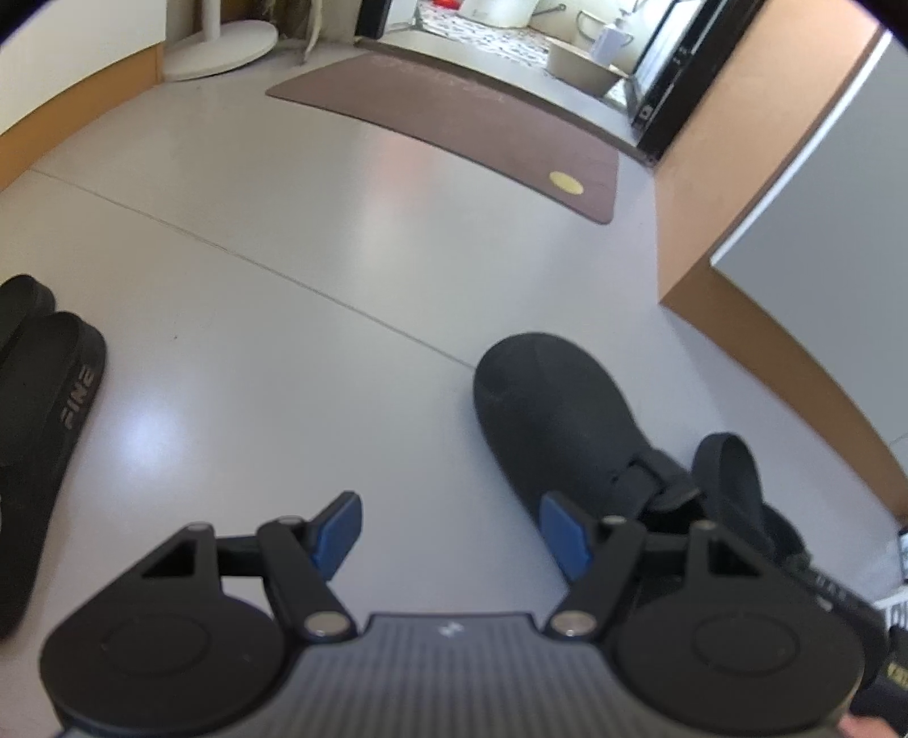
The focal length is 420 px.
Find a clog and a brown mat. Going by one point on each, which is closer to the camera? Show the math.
Clog: pixel (562, 420), depth ≈ 26.2 cm
Brown mat: pixel (454, 120), depth ≈ 56.7 cm
Comparison: 26.2 < 56.7
Answer: clog
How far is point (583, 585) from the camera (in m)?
0.07
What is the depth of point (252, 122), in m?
0.44
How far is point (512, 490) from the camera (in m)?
0.30
